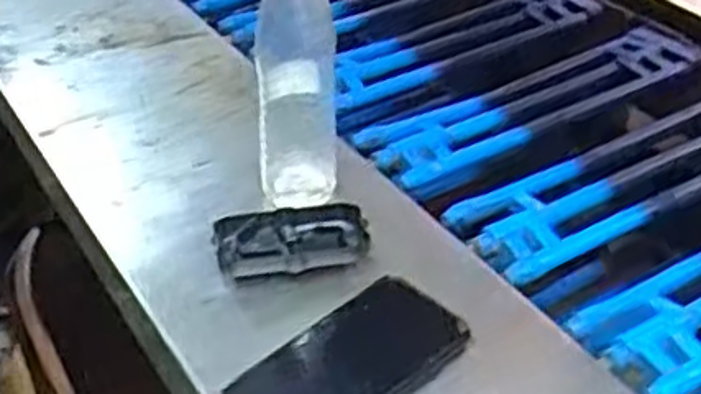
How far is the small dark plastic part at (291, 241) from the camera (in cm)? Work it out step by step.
Endpoints: (215, 249), (369, 234)
Real span ≈ 11.4 cm
Span in pixels = √((369 - 215)² + (249 - 234)²) = 155 px
Focal length ≈ 960 px
Distance from the camera = focal length × real span / span in pixels = 960 × 11.4 / 155 = 70.6 cm
